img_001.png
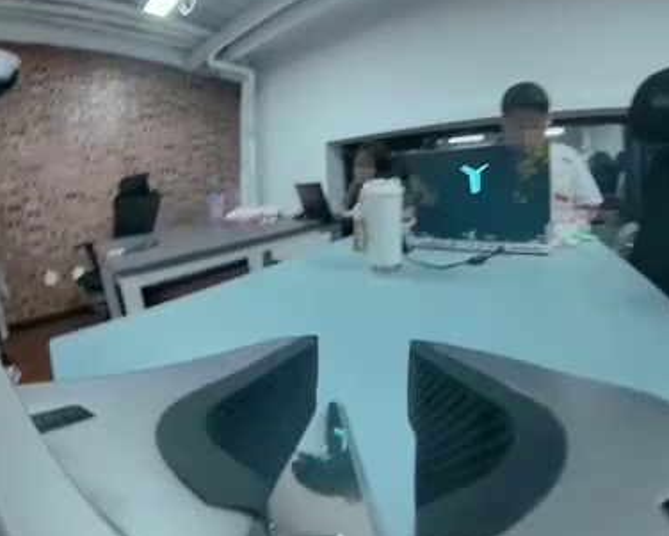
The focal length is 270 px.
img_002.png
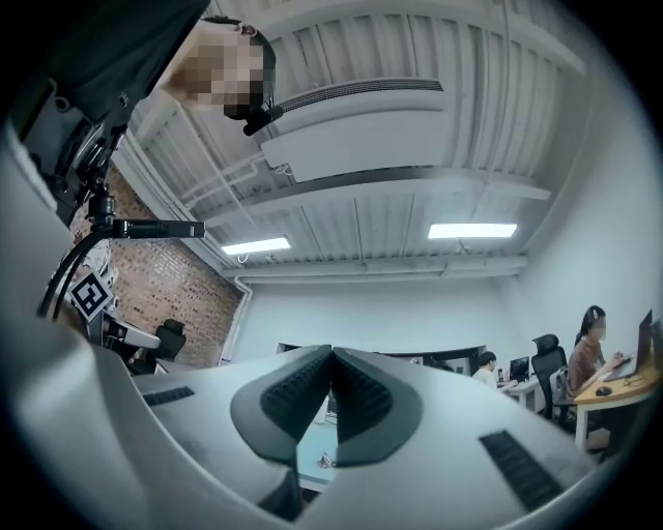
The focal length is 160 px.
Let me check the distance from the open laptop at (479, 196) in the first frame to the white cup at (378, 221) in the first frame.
About 10.3 inches, straight-line.
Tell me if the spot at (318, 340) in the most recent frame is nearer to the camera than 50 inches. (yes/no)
No.
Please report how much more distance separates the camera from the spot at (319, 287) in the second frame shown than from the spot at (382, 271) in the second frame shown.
32.9 inches more distance.
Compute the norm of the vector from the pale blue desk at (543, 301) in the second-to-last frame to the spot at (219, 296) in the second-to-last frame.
roughly 22.3 inches
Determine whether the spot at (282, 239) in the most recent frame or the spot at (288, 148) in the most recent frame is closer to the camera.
That would be the spot at (288, 148) in the most recent frame.
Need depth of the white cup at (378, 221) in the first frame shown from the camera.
It's roughly 21.3 inches from the lens.
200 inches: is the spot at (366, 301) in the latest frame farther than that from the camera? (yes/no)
No.
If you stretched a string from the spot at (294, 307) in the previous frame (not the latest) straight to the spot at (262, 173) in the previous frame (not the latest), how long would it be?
About 102.2 inches, straight-line.
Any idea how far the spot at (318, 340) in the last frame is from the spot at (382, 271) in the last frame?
Straight line: 58.2 inches.
